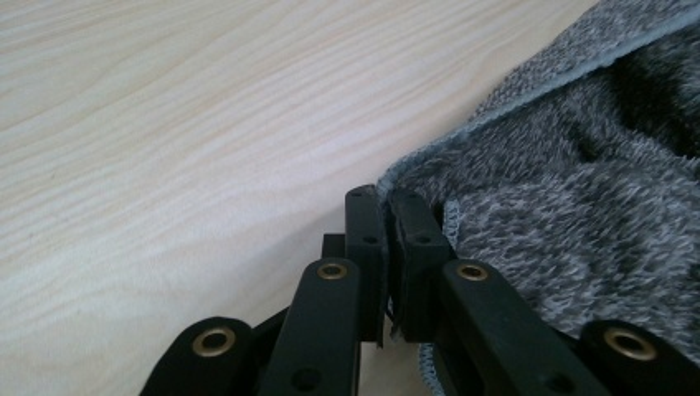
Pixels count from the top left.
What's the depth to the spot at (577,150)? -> 6.7 inches
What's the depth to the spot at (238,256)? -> 5.9 inches
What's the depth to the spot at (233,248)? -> 5.9 inches
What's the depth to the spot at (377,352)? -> 5.4 inches
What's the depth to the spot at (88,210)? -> 6.0 inches
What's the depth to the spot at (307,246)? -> 6.0 inches
